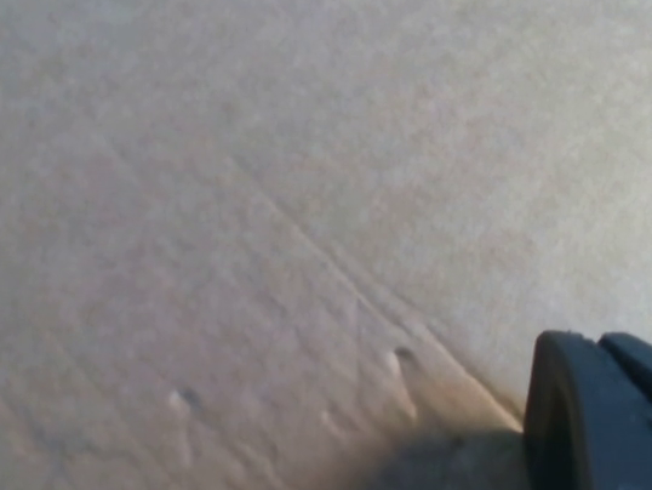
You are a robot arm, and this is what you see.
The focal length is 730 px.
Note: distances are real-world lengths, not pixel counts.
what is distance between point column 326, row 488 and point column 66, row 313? The Euclidean distance from point column 326, row 488 to point column 66, row 313 measures 5.1 cm.
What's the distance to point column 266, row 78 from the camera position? The range from the camera to point column 266, row 78 is 15.8 cm.
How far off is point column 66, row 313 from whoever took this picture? The estimated depth of point column 66, row 313 from the camera is 12.1 cm.
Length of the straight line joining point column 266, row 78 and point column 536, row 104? From point column 266, row 78 to point column 536, row 104 it is 6.4 cm.
